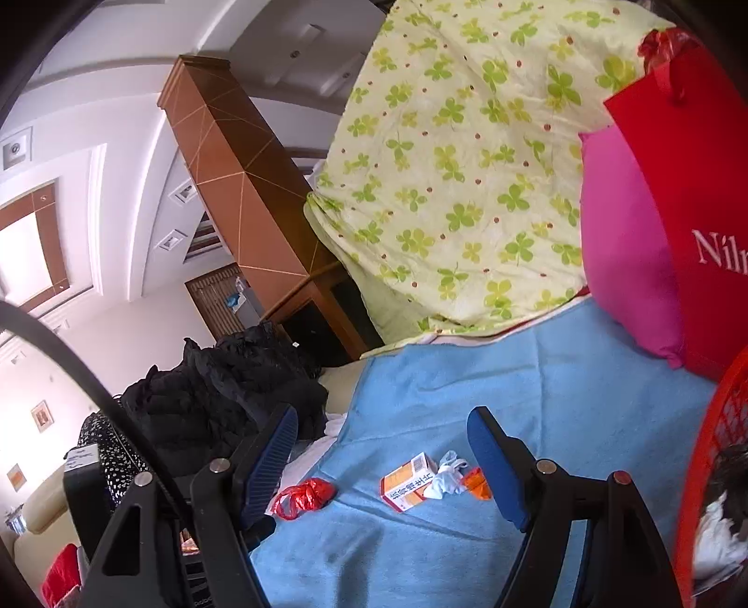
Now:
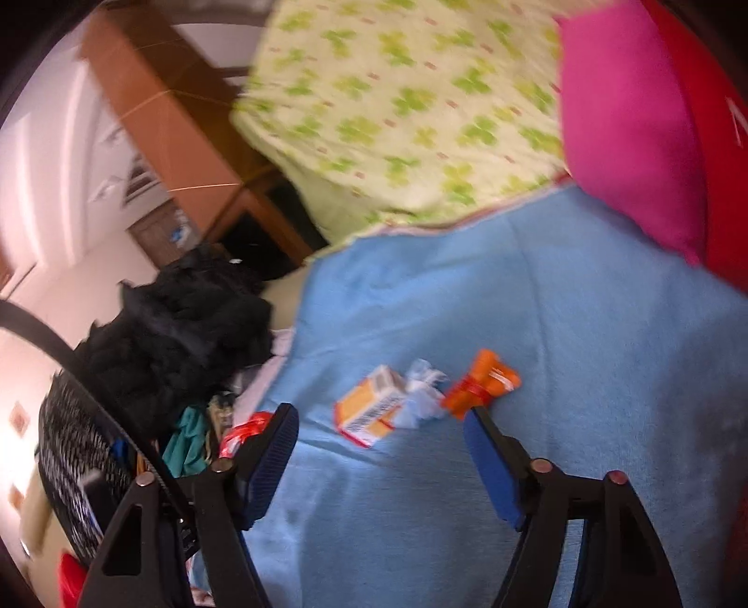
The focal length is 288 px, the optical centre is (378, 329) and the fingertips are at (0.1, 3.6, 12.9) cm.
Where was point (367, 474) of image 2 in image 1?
[400, 530]
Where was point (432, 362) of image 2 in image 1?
[459, 453]
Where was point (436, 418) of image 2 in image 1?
[456, 493]
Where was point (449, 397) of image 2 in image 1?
[467, 478]
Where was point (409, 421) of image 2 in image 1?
[436, 494]
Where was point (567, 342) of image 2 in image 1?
[558, 441]
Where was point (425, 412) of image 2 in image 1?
[448, 488]
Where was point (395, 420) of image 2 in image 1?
[426, 492]
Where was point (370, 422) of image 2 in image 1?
[406, 492]
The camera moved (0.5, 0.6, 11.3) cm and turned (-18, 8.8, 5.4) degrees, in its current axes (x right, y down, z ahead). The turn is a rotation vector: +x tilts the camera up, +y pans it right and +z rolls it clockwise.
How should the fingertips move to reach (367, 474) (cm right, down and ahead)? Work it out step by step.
Match in image 1: (400, 530)
Lens distortion: too large to triangulate
Estimated depth ≈ 27.6 cm
Right of the camera ≈ -1.2 cm
Down from the camera ≈ 15.2 cm
Offset = (right, down, depth) - fingertips = (-1.2, 15.2, 27.6) - (0.1, 3.6, 12.9) = (-1.3, 11.6, 14.7) cm
Would the fingertips close on that exact spot? no
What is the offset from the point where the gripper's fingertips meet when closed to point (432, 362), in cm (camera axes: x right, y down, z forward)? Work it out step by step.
Match in image 1: (459, 453)
Lens distortion: too large to triangulate
Estimated depth ≈ 33.4 cm
Right of the camera = (x - centre x) * depth / focal length = (432 - 378) * 33.4 / 288 = 6.3 cm
Down from the camera = (y - centre y) * depth / focal length = (362 - 329) * 33.4 / 288 = 3.8 cm
Offset = (right, down, depth) - fingertips = (6.3, 3.8, 33.4) - (0.1, 3.6, 12.9) = (6.2, 0.2, 20.5) cm
Would the fingertips close on that exact spot? no
